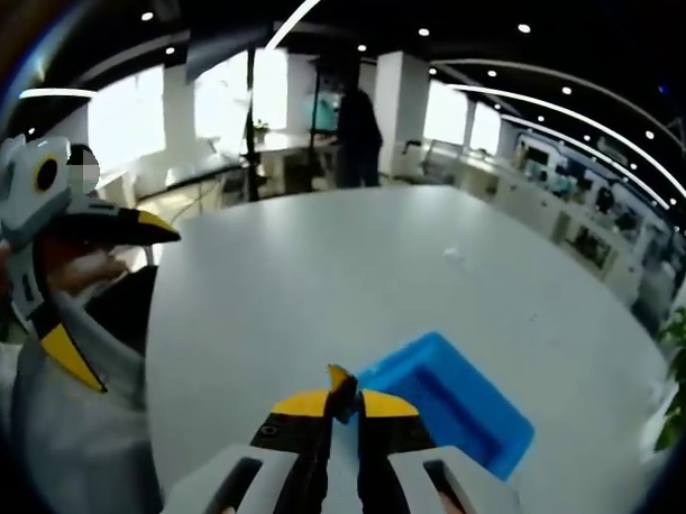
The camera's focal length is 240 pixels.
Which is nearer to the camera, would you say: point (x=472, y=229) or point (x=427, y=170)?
Point (x=472, y=229).
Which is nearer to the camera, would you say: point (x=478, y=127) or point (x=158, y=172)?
Point (x=158, y=172).
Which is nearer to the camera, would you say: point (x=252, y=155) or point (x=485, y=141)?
Point (x=252, y=155).
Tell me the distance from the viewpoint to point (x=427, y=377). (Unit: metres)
0.24m.
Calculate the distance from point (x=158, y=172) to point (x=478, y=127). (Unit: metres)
6.00m.
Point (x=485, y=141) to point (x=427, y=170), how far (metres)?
3.40m.
